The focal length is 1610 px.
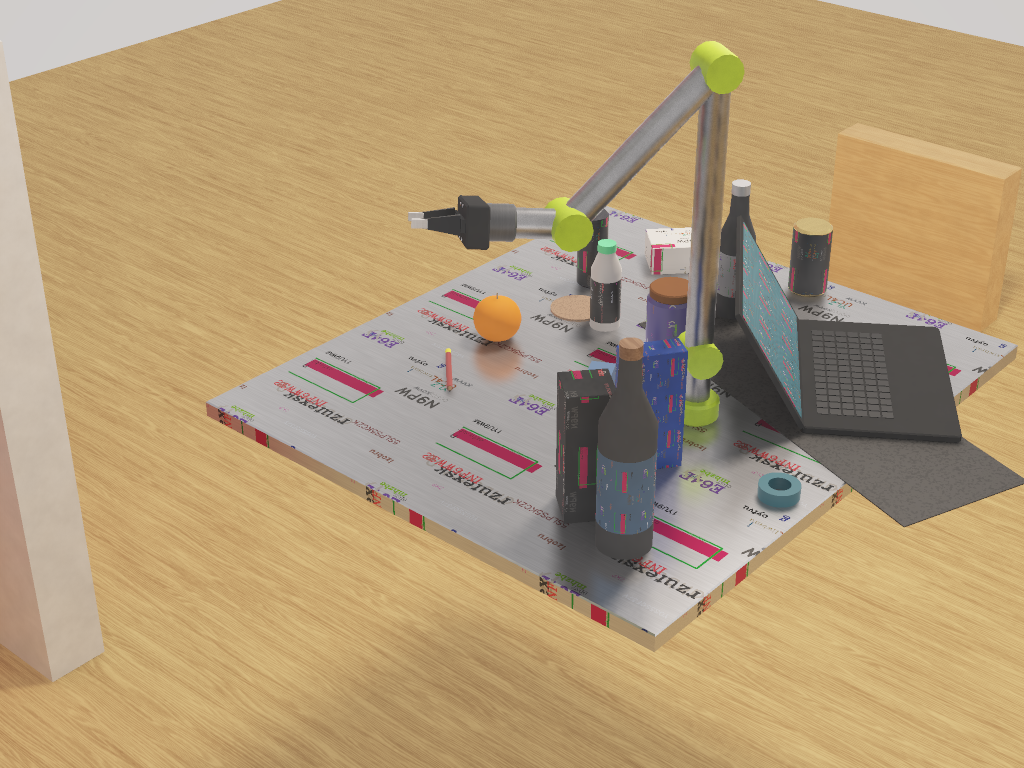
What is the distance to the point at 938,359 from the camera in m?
2.52

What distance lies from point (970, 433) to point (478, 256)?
1.66m

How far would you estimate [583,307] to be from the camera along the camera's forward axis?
106.30 inches

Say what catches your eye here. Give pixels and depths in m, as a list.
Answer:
- box (579,440): 2.099 m
- can (810,257): 2.697 m

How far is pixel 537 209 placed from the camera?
2.12 metres

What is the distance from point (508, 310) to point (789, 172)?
3.26 m

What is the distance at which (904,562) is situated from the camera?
3.65 m

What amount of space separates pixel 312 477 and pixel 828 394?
1.82 m

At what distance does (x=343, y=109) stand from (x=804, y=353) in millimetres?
3925

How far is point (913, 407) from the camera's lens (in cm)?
239.6

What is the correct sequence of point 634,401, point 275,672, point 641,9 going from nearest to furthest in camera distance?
point 634,401 < point 275,672 < point 641,9

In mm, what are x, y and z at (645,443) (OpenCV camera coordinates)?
(167, 74, 2010)

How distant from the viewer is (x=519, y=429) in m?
2.37

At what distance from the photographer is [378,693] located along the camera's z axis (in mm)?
3271

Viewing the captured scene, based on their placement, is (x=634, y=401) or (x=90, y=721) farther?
(x=90, y=721)

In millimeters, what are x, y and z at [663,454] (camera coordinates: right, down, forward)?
(214, 100, 2267)

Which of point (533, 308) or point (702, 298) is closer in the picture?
point (702, 298)

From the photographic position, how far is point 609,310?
2615mm
